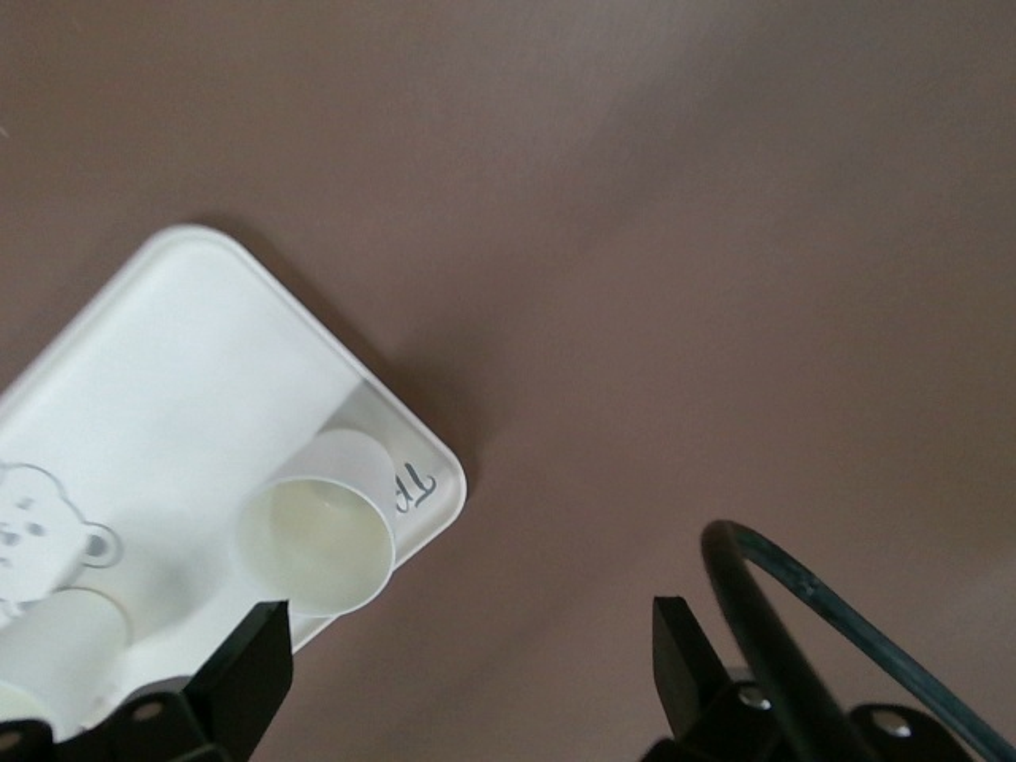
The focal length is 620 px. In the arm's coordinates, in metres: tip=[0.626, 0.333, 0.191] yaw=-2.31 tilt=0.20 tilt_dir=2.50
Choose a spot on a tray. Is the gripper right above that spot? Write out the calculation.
Tray: at (196, 373)
Where the gripper would land: (482, 382)
Error right in the picture ≈ -0.157 m
Error up in the picture ≈ 0.010 m
Picture right, in the arm's axes = (cos(yaw), sin(yaw)) = (cos(-2.31), sin(-2.31)) = (-0.674, -0.739)
Picture up, in the arm's axes = (-sin(yaw), cos(yaw)) = (0.739, -0.674)
Move = error right * picture right + error up * picture up = -0.157 * (-0.674, -0.739) + 0.010 * (0.739, -0.674) = (0.113, 0.109) m
Target = tip + move = (0.626, 0.333) + (0.113, 0.109) = (0.739, 0.442) m
Distance to move = sqrt(0.113^2 + 0.109^2) = 0.157 m
Lined up (within 0.02 m)? 0.157 >= 0.02, so no
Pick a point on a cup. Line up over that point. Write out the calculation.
Cup: at (311, 570)
Where the gripper would land: (482, 382)
Error right in the picture ≈ -0.089 m
Error up in the picture ≈ -0.082 m
Picture right, in the arm's axes = (cos(yaw), sin(yaw)) = (cos(-2.31), sin(-2.31)) = (-0.674, -0.739)
Picture up, in the arm's axes = (-sin(yaw), cos(yaw)) = (0.739, -0.674)
Move = error right * picture right + error up * picture up = -0.089 * (-0.674, -0.739) + (-0.082) * (0.739, -0.674) = (-0.001, 0.121) m
Target = tip + move = (0.626, 0.333) + (-0.001, 0.121) = (0.625, 0.454) m
Distance to move = sqrt((-0.001)^2 + 0.121^2) = 0.121 m
Lined up already (within 0.02 m)? 0.121 >= 0.02, so no
